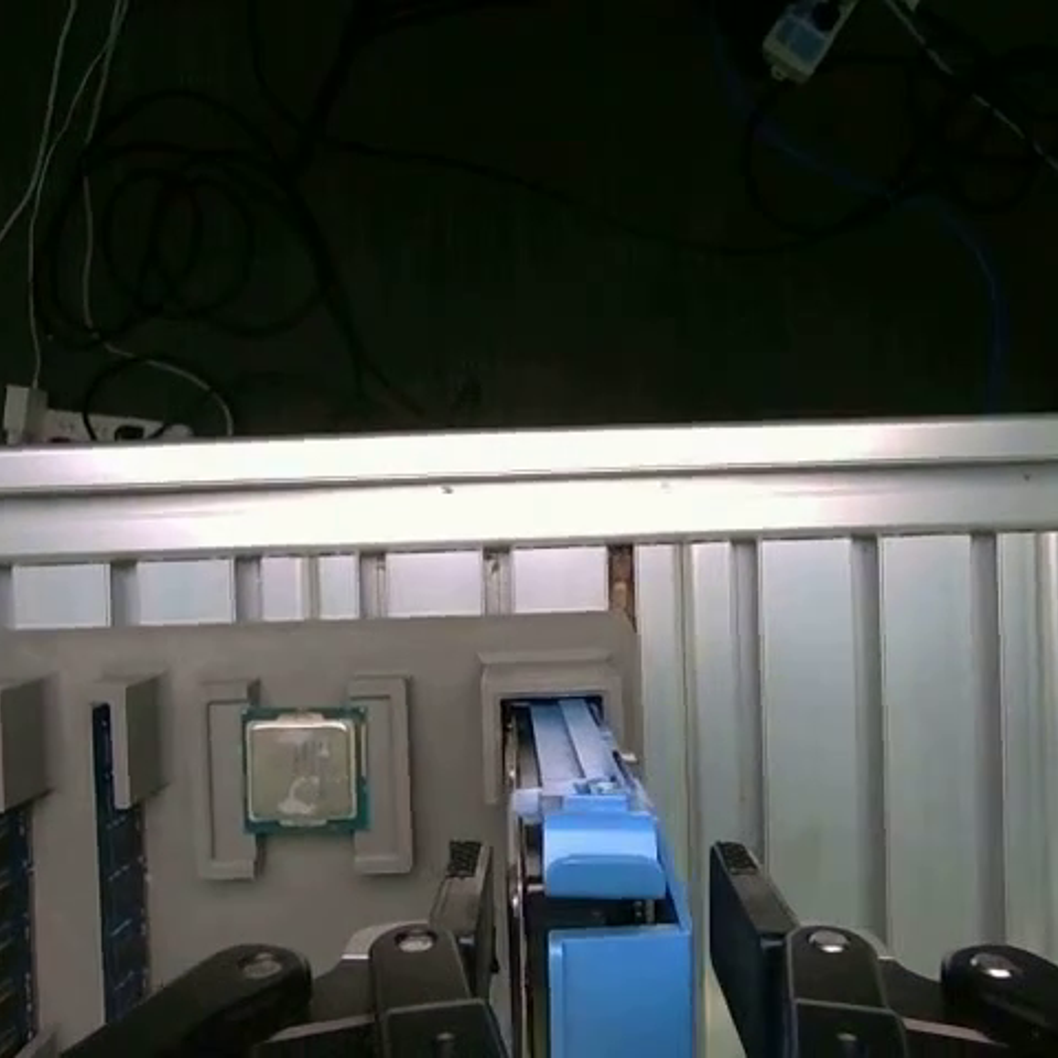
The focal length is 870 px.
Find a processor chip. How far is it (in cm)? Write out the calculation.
Location: (303, 754)
Endpoints: (304, 710), (304, 827)
Size in the image = 827 − 710 = 117 px
Actual size ≈ 3.5 cm
Distance = focal length × actual size / size in the image = 870 × 3.5 / 117 = 26.0 cm
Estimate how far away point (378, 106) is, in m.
1.09
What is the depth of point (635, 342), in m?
1.11
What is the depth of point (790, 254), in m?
1.11
